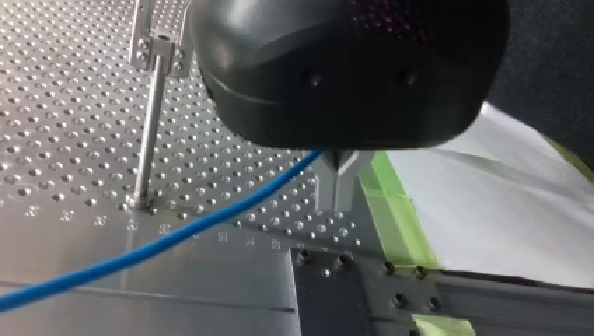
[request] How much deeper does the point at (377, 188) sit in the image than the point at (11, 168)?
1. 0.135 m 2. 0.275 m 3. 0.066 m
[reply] 1.
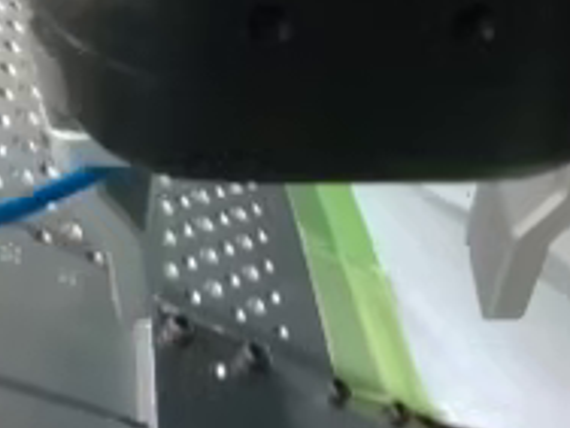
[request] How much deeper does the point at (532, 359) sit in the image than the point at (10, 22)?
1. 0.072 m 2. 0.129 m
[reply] 1.
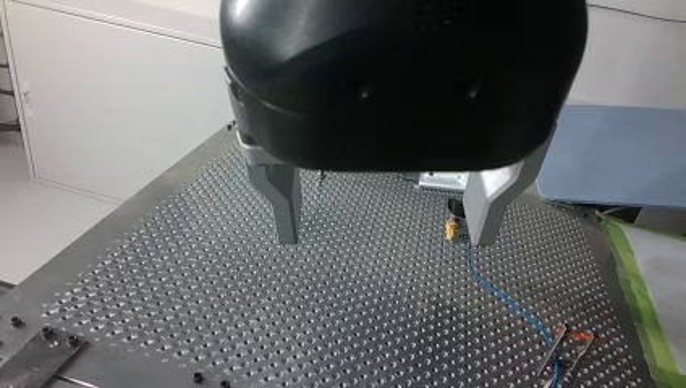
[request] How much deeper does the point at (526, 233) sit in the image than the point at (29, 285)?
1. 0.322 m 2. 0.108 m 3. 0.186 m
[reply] 1.
